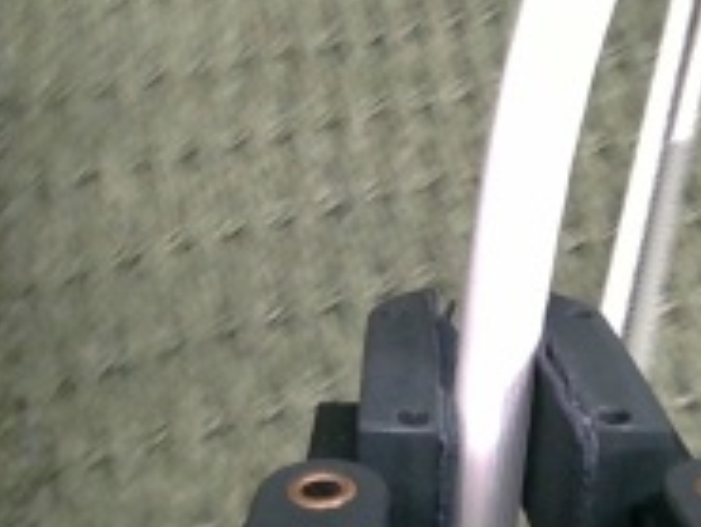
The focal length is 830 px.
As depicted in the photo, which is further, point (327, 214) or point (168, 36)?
point (168, 36)

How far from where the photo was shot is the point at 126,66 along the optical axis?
0.234 meters

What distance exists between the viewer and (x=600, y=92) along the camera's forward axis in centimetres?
23.2

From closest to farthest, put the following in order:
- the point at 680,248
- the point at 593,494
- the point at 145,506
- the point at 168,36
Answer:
the point at 593,494
the point at 145,506
the point at 680,248
the point at 168,36

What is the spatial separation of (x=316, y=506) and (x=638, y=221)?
16.8 cm

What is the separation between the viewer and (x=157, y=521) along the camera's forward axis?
0.178 metres

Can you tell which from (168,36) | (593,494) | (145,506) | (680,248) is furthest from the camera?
(168,36)

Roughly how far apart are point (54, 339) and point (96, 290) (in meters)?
0.015

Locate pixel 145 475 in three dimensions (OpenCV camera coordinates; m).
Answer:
(-0.045, 0.047, 0.183)

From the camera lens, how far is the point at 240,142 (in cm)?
22.3

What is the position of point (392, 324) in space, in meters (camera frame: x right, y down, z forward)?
(0.005, 0.007, 0.099)

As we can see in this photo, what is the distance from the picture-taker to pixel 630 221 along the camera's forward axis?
213 mm

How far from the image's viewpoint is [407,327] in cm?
9.8

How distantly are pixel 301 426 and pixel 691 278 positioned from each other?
10.5 centimetres

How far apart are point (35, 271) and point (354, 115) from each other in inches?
3.60

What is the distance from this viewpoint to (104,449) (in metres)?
0.185

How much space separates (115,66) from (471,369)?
17.8cm

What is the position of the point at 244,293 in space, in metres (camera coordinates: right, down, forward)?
(-0.026, 0.008, 0.203)

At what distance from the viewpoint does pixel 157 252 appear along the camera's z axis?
8.19 inches

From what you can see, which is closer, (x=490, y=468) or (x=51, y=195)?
(x=490, y=468)

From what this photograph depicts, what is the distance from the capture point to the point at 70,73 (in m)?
0.233

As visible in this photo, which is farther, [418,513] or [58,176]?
[58,176]

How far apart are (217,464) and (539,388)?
0.371 ft
